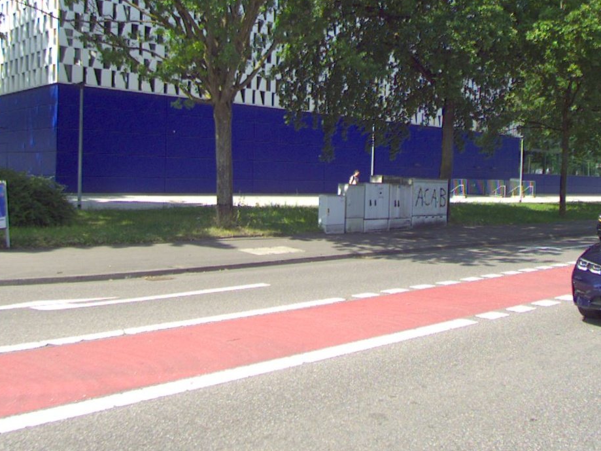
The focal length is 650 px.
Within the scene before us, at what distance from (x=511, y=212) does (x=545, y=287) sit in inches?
812

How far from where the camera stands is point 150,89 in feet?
101

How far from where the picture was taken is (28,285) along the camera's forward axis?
31.4ft

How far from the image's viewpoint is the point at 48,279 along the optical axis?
1005 centimetres

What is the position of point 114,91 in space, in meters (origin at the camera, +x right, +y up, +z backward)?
(-8.71, 6.01, -29.49)

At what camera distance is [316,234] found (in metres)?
18.2

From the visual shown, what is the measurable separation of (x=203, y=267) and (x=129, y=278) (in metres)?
1.69

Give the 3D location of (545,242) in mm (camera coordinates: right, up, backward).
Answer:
(7015, -449, -19275)

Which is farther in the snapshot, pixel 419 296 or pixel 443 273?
pixel 443 273

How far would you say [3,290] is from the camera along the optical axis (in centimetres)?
911

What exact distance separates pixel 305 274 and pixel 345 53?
8117 mm

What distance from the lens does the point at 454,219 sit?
23.8 m

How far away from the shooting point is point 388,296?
365 inches

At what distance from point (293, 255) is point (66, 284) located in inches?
204

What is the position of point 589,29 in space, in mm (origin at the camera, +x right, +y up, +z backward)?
(8520, 5583, -19596)

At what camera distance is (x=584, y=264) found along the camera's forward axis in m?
7.87

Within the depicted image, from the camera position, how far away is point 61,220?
16414 millimetres

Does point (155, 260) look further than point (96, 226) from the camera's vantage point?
No

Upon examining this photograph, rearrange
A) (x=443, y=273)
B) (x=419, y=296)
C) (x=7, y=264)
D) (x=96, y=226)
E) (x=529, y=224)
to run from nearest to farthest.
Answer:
(x=419, y=296)
(x=7, y=264)
(x=443, y=273)
(x=96, y=226)
(x=529, y=224)

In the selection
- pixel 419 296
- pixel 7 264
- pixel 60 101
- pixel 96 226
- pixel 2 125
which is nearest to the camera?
pixel 419 296

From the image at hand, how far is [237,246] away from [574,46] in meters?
12.6

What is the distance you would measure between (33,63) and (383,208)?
61.4ft

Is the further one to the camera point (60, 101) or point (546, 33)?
point (60, 101)
